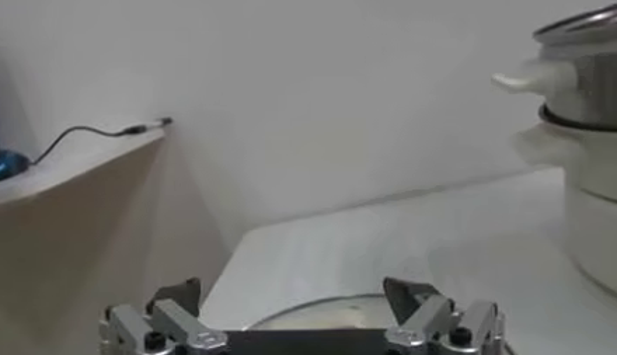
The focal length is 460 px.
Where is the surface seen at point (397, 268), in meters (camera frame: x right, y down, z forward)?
(0.099, 0.103, 0.532)

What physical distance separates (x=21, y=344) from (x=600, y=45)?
1.130 m

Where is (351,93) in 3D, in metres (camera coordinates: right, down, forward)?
(0.065, -0.131, 0.726)

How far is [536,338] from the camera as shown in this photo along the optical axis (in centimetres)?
37.0

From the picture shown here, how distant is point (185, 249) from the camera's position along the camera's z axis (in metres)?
0.838

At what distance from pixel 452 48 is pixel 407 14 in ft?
0.269

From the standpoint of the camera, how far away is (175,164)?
796mm

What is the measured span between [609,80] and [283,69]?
0.479 meters

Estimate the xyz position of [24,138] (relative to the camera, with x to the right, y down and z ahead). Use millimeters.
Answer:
(-538, -74, 826)

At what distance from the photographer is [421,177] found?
2.458ft

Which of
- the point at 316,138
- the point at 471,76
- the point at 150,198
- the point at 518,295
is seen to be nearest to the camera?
the point at 518,295

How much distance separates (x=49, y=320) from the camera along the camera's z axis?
92.2 cm

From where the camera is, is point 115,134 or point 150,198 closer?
point 115,134

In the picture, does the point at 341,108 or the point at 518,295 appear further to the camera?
the point at 341,108

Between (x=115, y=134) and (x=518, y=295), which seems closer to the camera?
(x=518, y=295)

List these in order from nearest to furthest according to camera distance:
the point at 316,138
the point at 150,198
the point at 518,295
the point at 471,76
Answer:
the point at 518,295, the point at 471,76, the point at 316,138, the point at 150,198

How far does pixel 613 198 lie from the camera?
0.360m

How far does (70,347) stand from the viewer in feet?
3.066

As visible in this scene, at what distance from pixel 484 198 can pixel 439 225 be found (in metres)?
0.095

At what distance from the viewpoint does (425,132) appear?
729mm

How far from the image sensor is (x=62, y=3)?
748mm

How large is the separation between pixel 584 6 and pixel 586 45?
1.267 feet

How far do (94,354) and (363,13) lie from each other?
0.846 meters
